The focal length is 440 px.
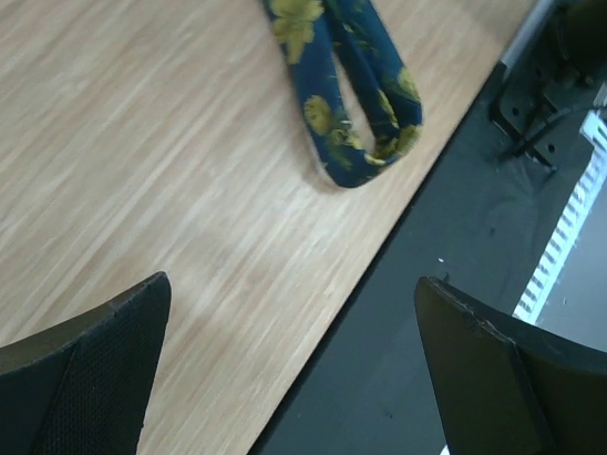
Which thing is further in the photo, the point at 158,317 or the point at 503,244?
the point at 503,244

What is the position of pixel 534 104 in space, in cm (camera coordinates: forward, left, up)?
(31.6, -16.9, 9.0)

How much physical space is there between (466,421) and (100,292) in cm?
18.2

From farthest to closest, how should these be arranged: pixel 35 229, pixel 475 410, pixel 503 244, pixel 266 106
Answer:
pixel 503 244, pixel 266 106, pixel 35 229, pixel 475 410

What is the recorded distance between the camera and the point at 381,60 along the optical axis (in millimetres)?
255

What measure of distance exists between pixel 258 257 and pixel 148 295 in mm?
120

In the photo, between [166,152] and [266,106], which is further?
[266,106]

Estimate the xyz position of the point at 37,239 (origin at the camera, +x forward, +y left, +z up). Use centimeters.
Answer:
(21.0, 12.9, -0.6)

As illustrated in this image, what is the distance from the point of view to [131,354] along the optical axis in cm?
11.4

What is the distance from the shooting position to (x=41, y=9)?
218 millimetres

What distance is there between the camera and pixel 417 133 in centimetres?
25.5

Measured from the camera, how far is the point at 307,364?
25.5cm

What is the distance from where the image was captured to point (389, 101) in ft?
0.865

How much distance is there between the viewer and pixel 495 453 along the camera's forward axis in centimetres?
9.1

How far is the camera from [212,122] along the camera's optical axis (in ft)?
0.799

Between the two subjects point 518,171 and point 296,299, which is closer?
point 296,299

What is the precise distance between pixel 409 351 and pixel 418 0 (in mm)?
237

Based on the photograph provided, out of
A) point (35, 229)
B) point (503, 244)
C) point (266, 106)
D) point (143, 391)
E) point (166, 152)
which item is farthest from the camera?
point (503, 244)

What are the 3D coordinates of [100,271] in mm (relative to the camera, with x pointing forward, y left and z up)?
(219, 103, -22)

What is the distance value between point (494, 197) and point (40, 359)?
295mm

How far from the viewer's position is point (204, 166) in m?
0.240

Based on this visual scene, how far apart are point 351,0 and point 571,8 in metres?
0.184

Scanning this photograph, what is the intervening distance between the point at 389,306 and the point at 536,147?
0.163 meters
